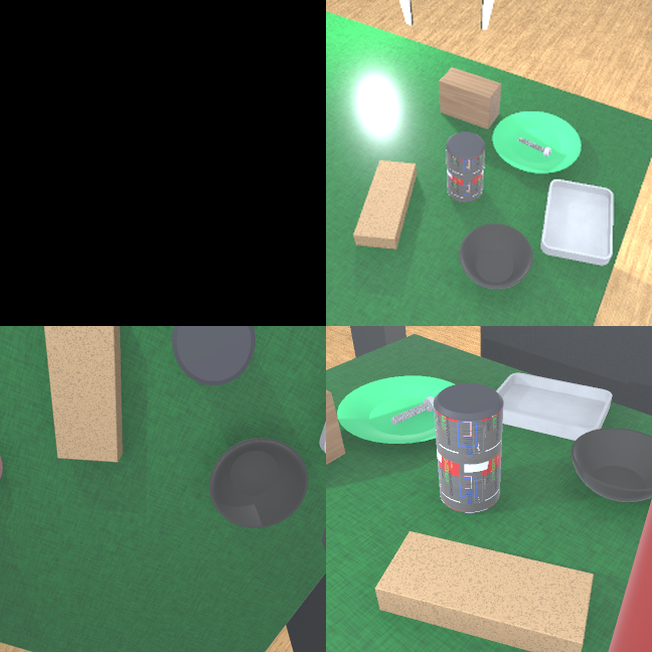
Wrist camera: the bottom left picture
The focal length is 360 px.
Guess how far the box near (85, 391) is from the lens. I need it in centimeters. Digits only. 39.8
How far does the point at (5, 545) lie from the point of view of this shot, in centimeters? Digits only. 53.4
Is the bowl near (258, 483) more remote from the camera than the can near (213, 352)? Yes.
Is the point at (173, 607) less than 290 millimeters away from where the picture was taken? No.
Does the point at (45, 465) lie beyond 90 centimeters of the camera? No.
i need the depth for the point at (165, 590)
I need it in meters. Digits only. 0.546
